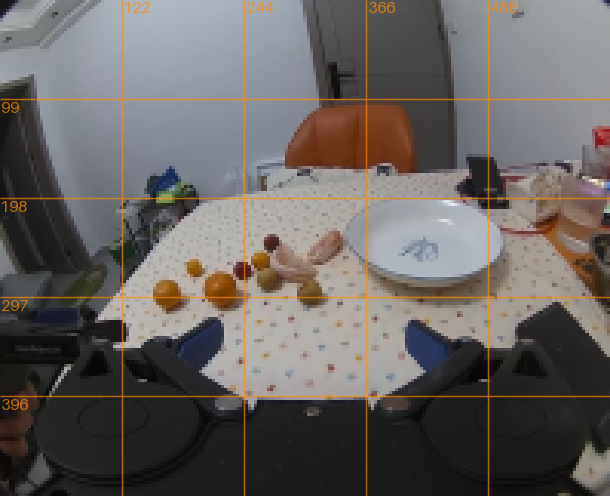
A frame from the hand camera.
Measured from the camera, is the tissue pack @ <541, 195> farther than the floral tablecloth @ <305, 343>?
yes
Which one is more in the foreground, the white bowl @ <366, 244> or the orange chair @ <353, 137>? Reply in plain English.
The closer one is the white bowl.
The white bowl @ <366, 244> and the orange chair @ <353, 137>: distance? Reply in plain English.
0.699 metres or so.
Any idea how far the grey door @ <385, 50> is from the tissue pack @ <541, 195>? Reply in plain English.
Estimated: 1.597 metres.
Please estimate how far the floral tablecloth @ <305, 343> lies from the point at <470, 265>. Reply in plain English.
It's about 0.219 metres.
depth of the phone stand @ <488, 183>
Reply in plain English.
Close to 0.459 metres.
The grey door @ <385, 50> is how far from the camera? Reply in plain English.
Around 1.426 metres.
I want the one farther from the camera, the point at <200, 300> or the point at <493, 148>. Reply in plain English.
I think the point at <493, 148>.
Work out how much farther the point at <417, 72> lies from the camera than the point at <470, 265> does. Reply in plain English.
Close to 1.171 metres.
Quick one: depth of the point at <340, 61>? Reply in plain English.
Estimated at 1.493 metres.
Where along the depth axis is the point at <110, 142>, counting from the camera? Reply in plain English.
The point at <110, 142> sits about 1.794 metres away.
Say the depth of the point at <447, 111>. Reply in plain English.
The camera is 1.599 metres from the point at <447, 111>.
